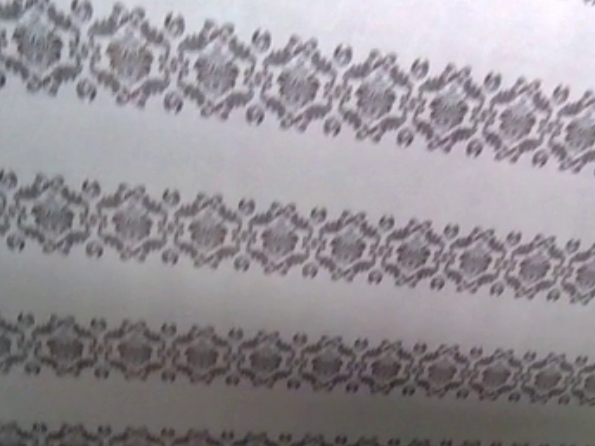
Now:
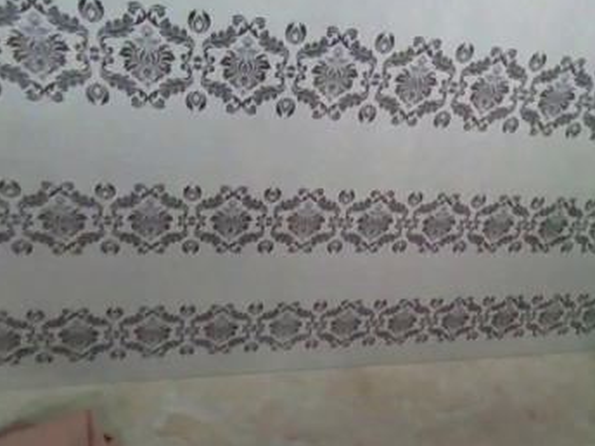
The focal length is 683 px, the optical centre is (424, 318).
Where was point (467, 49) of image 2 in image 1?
[574, 243]
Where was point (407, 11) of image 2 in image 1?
[531, 217]
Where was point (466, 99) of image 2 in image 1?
[572, 280]
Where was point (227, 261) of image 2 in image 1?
[377, 401]
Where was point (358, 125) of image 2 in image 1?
[490, 297]
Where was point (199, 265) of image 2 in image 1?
[356, 402]
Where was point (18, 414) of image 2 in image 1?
out of view
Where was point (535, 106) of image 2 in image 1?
out of view
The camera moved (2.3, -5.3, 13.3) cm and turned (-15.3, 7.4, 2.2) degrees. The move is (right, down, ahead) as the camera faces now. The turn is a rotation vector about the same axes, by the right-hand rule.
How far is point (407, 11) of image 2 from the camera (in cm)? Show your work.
In image 1: (531, 217)
Lens distortion: small
With the camera's turn undone = (531, 217) rotated by (15.3, -7.4, -2.2) degrees = (438, 18)
Parallax in x = 438 − 407 = 31 px
Pixels from centre = 438 − 424 = 14 px
Depth = (focal length × move right − pixels from centre × move ahead) / parallax = (683 × 2.3 − 14 × 13.3) / 31 = (1570.9 − 186.2) / 31 = 1384.7 / 31 = 44.7 cm
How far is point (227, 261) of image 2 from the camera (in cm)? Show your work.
In image 1: (377, 401)
Lens distortion: small
With the camera's turn undone = (377, 401) rotated by (15.3, -7.4, -2.2) degrees = (286, 221)
Parallax in x = 286 − 227 = 59 px
Pixels from centre = 286 − 424 = -138 px
Depth = (focal length × move right − pixels from centre × move ahead) / parallax = (683 × 2.3 − (-138) × 13.3) / 59 = (1570.9 − (-1835.4)) / 59 = 3406.3 / 59 = 57.7 cm
